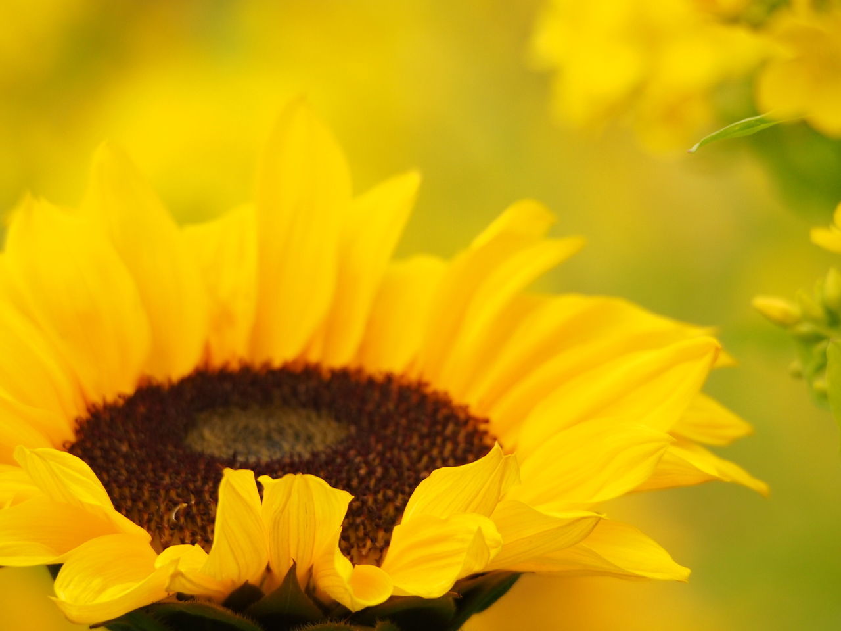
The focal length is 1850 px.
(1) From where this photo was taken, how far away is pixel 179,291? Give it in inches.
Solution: about 14.9 inches
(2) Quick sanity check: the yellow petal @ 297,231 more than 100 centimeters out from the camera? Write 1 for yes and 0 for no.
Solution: 0
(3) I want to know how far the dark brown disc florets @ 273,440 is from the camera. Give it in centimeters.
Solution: about 36.4 centimeters
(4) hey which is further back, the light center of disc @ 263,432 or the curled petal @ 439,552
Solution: the light center of disc
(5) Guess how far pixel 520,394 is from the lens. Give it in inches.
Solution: about 14.5 inches
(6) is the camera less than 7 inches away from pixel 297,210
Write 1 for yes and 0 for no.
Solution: 0
